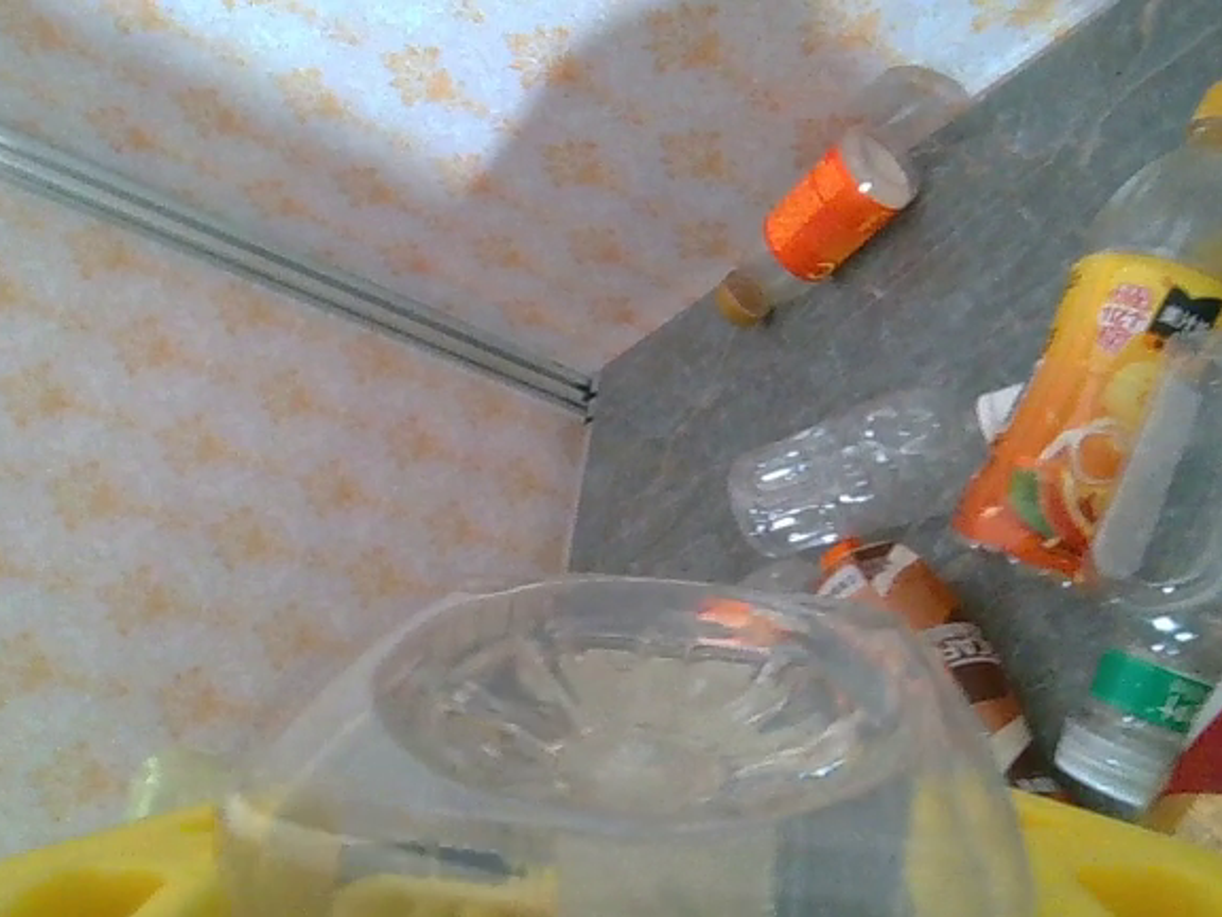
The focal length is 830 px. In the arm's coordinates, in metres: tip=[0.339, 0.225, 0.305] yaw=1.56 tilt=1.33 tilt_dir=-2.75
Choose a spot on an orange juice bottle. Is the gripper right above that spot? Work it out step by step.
Orange juice bottle: at (1186, 234)
Going straight down, the gripper lands: right of the picture
Offset right in the picture ≈ 0.040 m (as if seen from straight overhead; perspective puts the point's pixel left of the landing spot)
Offset up in the picture ≈ 0.237 m
Picture right, in the arm's axes = (cos(yaw), sin(yaw)) = (cos(1.56), sin(1.56)) = (0.011, 1.000)
Picture up, in the arm's axes = (-sin(yaw), cos(yaw)) = (-1.000, 0.011)
Move = offset right * picture right + offset up * picture up = 0.040 * (0.011, 1.000) + 0.237 * (-1.000, 0.011) = (-0.237, 0.043) m
Target = tip + move = (0.339, 0.225) + (-0.237, 0.043) = (0.102, 0.268) m
Length of the move = sqrt((-0.237)^2 + 0.043^2) = 0.241 m
Lined up (within 0.02 m)? 0.241 >= 0.02, so no
